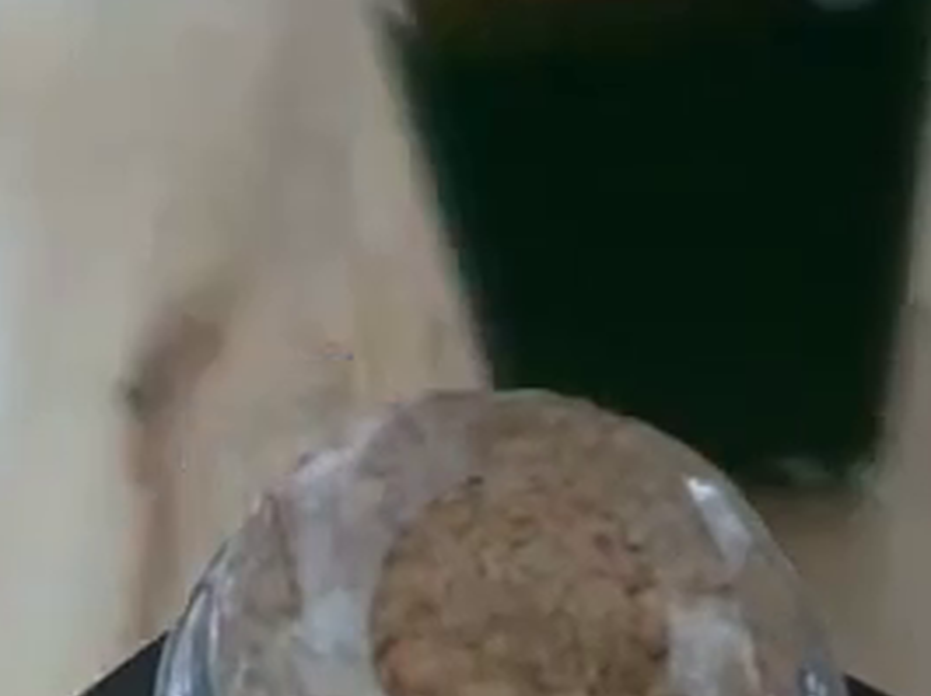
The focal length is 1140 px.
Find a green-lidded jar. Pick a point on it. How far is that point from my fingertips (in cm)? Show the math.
Where the fingertips would meet: pixel (457, 677), depth ≈ 10.9 cm
Green-lidded jar: pixel (670, 12), depth ≈ 8.0 cm
Ahead = object depth − fingertip depth = 8.0 − 10.9 = -2.9 cm
Right of the fingertips ≈ 1.2 cm
Down from the fingertips ≈ -5.2 cm
Total distance = √(ahead² + right² + down²) = √((-2.9)² + 1.2² + (-5.2)²) = 6.1 cm
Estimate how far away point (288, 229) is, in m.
0.19
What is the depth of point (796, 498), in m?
0.14
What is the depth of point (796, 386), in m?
0.11
